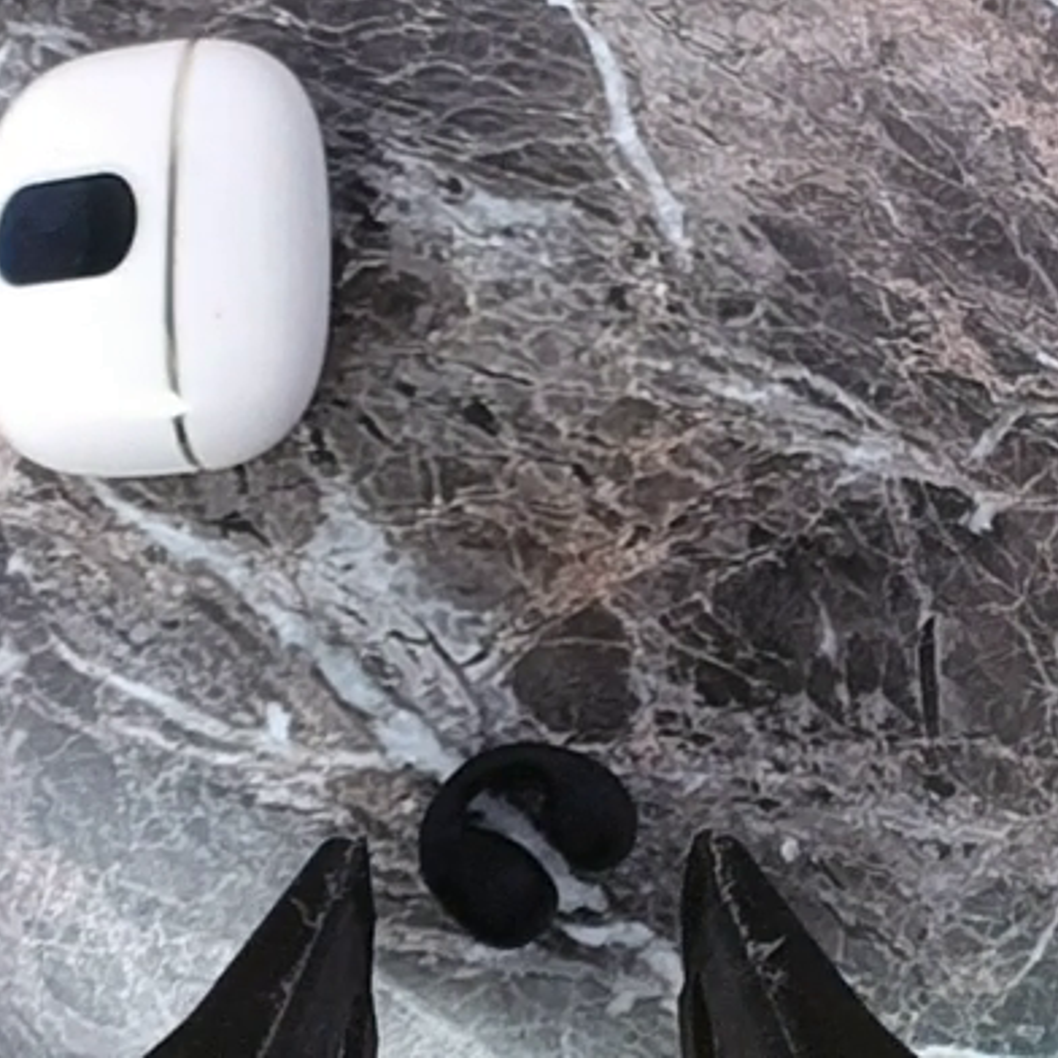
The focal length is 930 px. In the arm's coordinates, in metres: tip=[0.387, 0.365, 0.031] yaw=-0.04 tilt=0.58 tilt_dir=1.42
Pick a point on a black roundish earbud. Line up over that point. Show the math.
Black roundish earbud: at (487, 881)
Where the gripper would land: (518, 836)
Error right in the picture ≈ -0.005 m
Error up in the picture ≈ -0.006 m
Picture right, in the arm's axes = (cos(yaw), sin(yaw)) = (cos(-0.04), sin(-0.04)) = (0.999, -0.040)
Picture up, in the arm's axes = (-sin(yaw), cos(yaw)) = (0.040, 0.999)
Move = error right × picture right + error up × picture up = -0.005 × (0.999, -0.040) + (-0.006) × (0.040, 0.999) = (-0.005, -0.006) m
New position = tip + move = (0.387, 0.365) + (-0.005, -0.006) = (0.382, 0.359) m
Length of the move = √((-0.005)² + (-0.006)²) = 0.008 m
Lined up before the move (within 0.02 m)? 0.008 < 0.02, so yes
